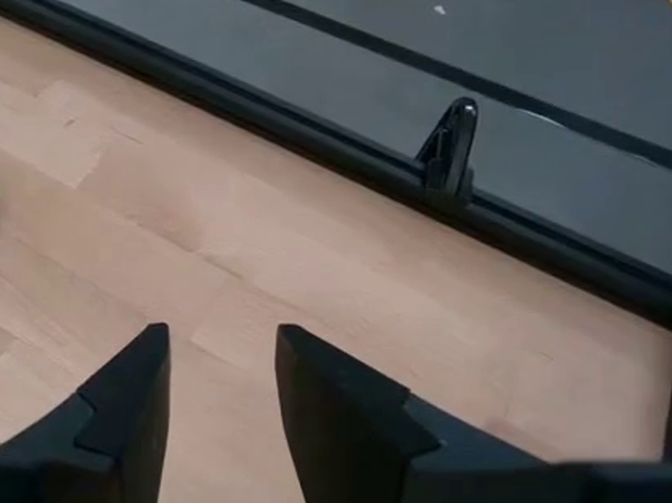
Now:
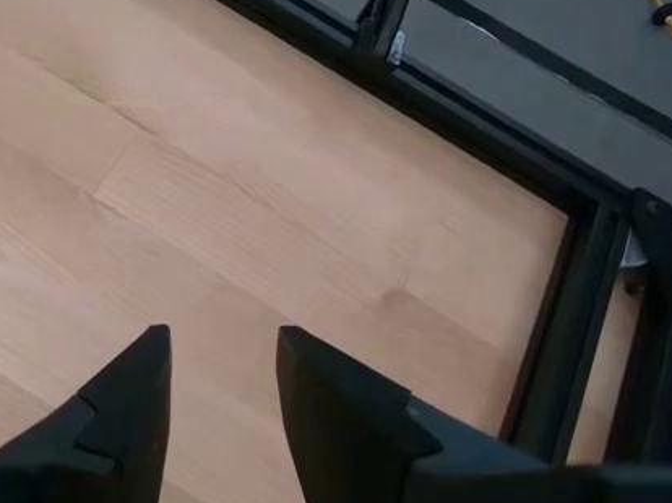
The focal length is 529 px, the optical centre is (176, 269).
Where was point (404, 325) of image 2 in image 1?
hidden
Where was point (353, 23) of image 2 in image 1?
[417, 162]
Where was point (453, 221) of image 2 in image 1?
[548, 345]
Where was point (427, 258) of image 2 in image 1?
[525, 386]
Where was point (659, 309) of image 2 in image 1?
out of view
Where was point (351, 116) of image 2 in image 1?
[427, 246]
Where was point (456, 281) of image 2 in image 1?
[561, 409]
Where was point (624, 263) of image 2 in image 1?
out of view
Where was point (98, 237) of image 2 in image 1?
[195, 380]
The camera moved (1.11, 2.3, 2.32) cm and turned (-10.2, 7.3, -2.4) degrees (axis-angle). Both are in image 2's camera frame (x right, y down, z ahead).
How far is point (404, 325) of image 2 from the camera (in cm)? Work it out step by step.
In image 1: hidden, so can't triangulate
Depth by eye: about 27.1 cm
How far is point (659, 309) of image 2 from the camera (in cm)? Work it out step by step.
In image 1: out of view, so can't triangulate
Depth by eye: about 28.2 cm
